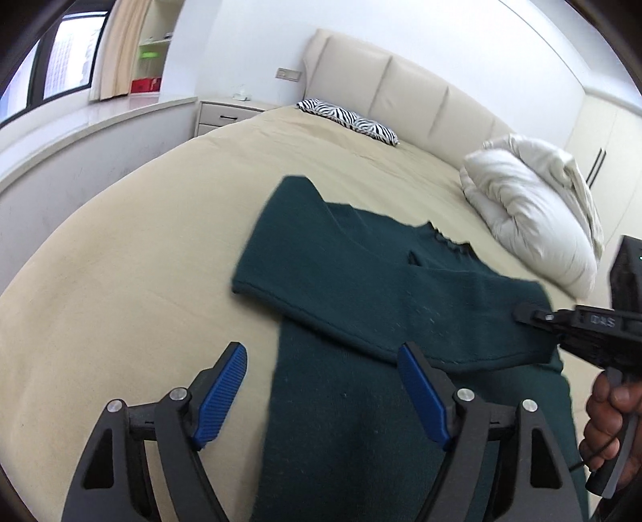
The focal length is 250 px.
[request] In this image, is the beige bed at (120, 281) over 34 cm away from the camera? Write 1 for yes and 0 for no.
[reply] 0
[request] In this image, is the nightstand at (225, 115) over 61 cm away from the camera? Write 1 for yes and 0 for no.
[reply] 1
[request] In this image, is the dark green knitted sweater at (361, 289) over 10 cm away from the camera? Write 1 for yes and 0 for no.
[reply] 1
[request] In this image, is the zebra-print pillow at (349, 121) over 65 cm away from the camera? Write 1 for yes and 0 for no.
[reply] 1
[request] In this image, is point (122, 245) over 8.4 cm away from the camera? Write 1 for yes and 0 for no.
[reply] 1
[request] In this image, is the cream headboard at (401, 80) over 200 cm away from the camera? Write 1 for yes and 0 for no.
[reply] 0
